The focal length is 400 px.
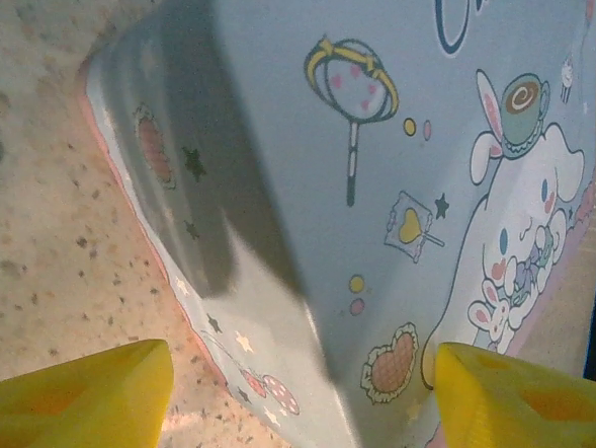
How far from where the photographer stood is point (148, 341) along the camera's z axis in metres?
0.087

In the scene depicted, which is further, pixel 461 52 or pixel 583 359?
pixel 583 359

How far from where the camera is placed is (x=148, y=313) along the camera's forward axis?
4.79 inches

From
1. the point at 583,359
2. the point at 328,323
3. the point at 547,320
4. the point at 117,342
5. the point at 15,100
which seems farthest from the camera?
the point at 583,359

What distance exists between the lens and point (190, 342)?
13.3 centimetres

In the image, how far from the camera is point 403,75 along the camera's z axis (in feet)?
0.243

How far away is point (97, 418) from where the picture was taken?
0.205 ft

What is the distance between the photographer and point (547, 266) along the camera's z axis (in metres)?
0.144

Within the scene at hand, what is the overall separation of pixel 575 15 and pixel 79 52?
0.512ft

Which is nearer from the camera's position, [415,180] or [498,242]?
[415,180]

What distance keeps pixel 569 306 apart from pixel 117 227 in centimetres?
53.3

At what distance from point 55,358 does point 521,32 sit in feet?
0.504

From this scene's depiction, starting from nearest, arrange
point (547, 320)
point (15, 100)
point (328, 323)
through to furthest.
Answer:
point (328, 323)
point (15, 100)
point (547, 320)

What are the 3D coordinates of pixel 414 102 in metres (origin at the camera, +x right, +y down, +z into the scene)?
(0.023, -0.024, 0.077)

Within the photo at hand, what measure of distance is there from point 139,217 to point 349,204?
6.9 centimetres

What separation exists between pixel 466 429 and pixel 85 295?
0.326 feet

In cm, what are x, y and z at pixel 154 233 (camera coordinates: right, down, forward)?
(-3.9, 0.3, 10.7)

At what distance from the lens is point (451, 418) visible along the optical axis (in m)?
0.084

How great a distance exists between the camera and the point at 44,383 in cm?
7.0

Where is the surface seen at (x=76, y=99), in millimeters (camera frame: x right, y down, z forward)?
(-58, -33, 101)

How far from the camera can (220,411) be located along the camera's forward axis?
0.474 ft

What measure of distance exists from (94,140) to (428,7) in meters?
0.088

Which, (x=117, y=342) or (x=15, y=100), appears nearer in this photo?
(x=15, y=100)
